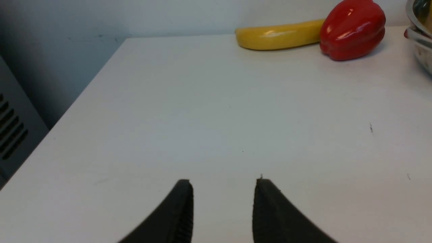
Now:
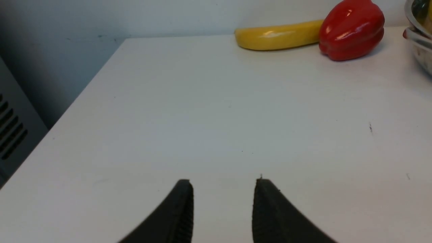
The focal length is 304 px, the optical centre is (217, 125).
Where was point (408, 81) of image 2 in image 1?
[410, 81]
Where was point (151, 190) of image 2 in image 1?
[151, 190]
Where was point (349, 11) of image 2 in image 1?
[350, 11]
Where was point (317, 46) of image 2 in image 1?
[318, 45]
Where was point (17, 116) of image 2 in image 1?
[17, 116]
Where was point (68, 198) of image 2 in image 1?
[67, 198]
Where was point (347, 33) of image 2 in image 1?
[348, 33]
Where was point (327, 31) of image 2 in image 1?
[328, 31]
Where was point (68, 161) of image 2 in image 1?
[68, 161]
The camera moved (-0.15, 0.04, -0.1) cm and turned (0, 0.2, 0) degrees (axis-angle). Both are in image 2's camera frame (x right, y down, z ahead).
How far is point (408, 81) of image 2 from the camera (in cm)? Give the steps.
In image 1: (410, 81)
Lens distortion: small
Corrected for the turn = (410, 81) rotated by (0, -0.2, 0) degrees = (409, 81)
Parallax in x = 409 - 408 = 1 px, too small to triangulate
Depth ≈ 39.3 cm
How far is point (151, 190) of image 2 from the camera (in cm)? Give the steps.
In image 1: (151, 190)
Lens distortion: small
Corrected for the turn = (151, 190) rotated by (0, -0.2, 0) degrees = (150, 190)
Parallax in x = 150 - 151 = -1 px, too small to triangulate
Depth ≈ 30.1 cm
